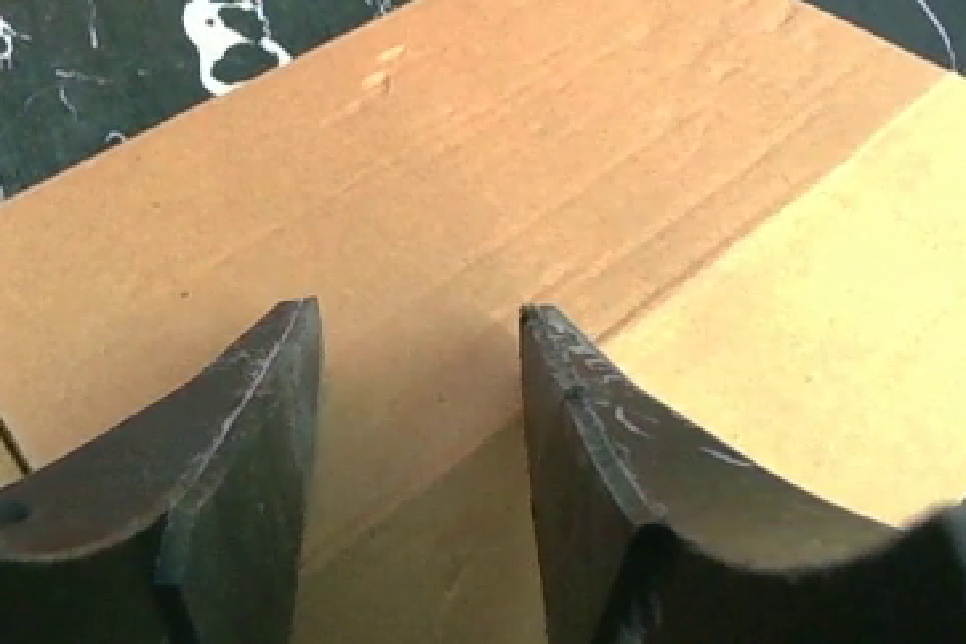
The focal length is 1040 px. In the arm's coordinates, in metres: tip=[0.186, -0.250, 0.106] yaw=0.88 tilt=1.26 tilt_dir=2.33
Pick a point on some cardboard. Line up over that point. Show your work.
Cardboard: at (826, 238)
Spot straight below the gripper: (393, 346)
Offset right in the image ≈ 0.069 m
Offset up in the image ≈ 0.021 m
Image right, in the arm's axes = (cos(yaw), sin(yaw)) = (cos(0.88), sin(0.88)) = (0.637, 0.771)
Image up, in the arm's axes = (-sin(yaw), cos(yaw)) = (-0.771, 0.637)
Move = offset right · image right + offset up · image up = 0.069 · (0.637, 0.771) + 0.021 · (-0.771, 0.637) = (0.028, 0.067) m
Goal = tip + move = (0.186, -0.250) + (0.028, 0.067) = (0.214, -0.183) m
Length of the move = √(0.028² + 0.067²) = 0.073 m
Lined up already (within 0.02 m)? 0.073 ≥ 0.02, so no
